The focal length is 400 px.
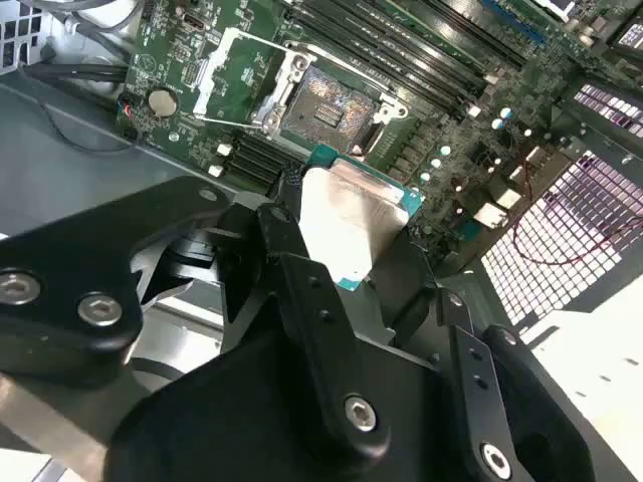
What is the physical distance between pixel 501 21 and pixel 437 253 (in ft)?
0.628

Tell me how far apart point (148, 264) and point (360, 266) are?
0.271 ft

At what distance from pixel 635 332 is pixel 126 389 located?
516mm

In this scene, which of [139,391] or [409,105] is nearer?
[139,391]

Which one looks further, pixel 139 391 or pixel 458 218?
pixel 458 218

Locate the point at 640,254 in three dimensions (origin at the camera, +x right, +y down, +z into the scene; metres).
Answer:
(0.172, 0.008, 0.211)

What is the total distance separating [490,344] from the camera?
108 millimetres

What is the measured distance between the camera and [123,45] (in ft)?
0.950

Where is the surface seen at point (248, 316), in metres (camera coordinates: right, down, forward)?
(-0.017, 0.019, 0.096)

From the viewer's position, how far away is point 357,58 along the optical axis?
0.904 feet

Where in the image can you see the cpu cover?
[226, 70]

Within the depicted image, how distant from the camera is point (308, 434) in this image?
0.062 m

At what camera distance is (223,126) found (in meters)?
0.307

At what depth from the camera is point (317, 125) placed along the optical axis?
301mm

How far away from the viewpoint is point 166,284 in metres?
0.105

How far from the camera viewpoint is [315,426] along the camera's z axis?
6.1cm

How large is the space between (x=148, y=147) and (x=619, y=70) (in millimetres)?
316

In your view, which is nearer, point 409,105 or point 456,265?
point 409,105
